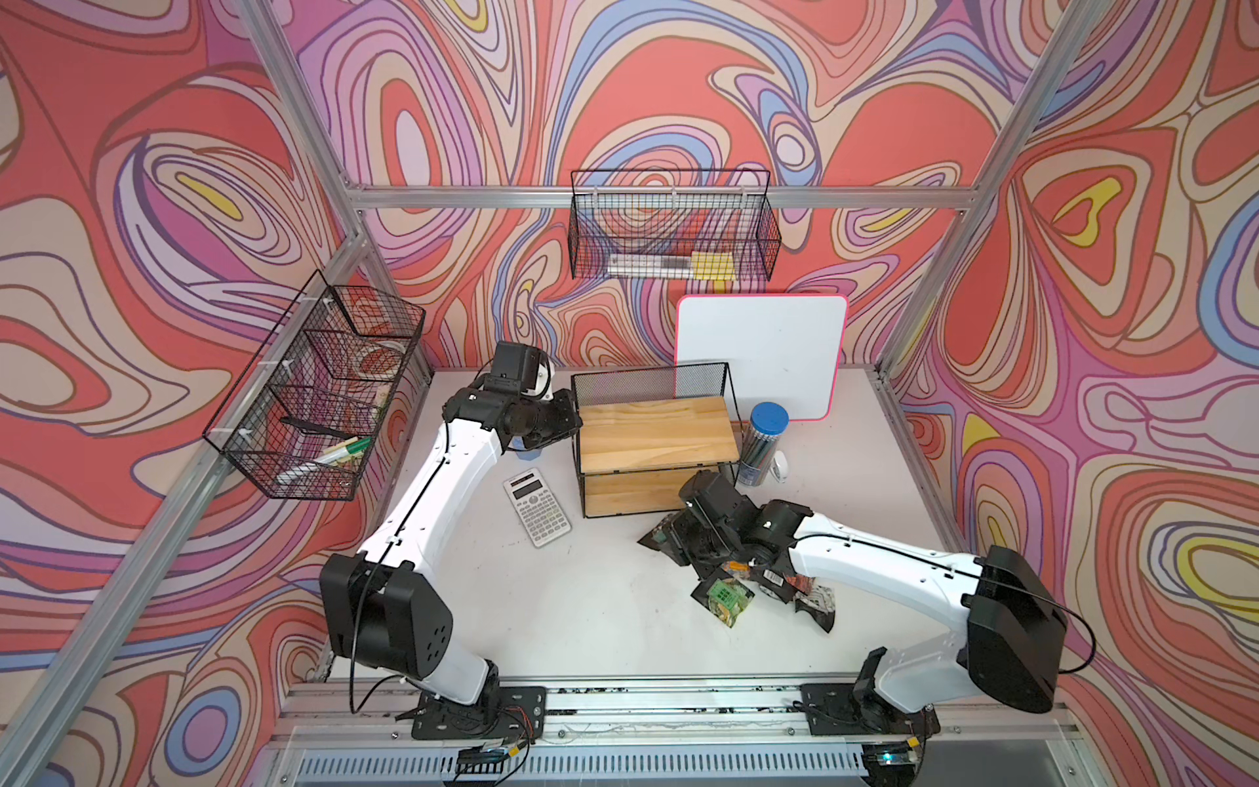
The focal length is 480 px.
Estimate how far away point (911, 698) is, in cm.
60.0
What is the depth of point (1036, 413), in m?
0.79
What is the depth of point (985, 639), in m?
0.42
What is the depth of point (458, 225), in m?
0.97
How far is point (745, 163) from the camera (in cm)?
89.2
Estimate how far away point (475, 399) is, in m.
0.57
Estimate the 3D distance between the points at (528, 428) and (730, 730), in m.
0.56
